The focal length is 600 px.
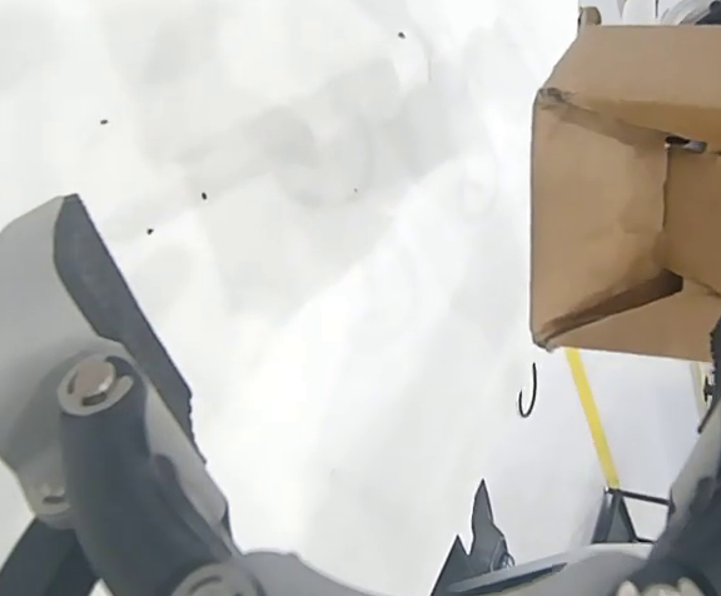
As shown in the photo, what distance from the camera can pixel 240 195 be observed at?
11.24 inches

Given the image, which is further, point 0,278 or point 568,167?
point 568,167

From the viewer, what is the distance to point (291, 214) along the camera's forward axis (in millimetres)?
311

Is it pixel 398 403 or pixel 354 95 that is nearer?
pixel 354 95

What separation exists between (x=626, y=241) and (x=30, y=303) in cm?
14.3

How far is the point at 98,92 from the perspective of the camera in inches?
9.04

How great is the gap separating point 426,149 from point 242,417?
21.1cm

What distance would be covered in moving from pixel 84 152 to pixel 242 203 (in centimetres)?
7.5

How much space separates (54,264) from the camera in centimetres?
9.1

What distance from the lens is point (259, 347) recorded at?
0.301 metres

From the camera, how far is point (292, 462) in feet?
1.066

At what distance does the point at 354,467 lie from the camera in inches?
14.36

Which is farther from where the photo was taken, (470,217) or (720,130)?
(470,217)

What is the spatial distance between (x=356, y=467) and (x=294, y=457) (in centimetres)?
5.4

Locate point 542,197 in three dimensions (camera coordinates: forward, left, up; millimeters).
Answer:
(152, -48, 26)

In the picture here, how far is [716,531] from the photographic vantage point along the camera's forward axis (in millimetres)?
66

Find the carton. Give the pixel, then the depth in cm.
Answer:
(716, 189), 14.5 cm

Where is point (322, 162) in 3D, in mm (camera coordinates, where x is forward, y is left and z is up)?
(325, 21, 73)
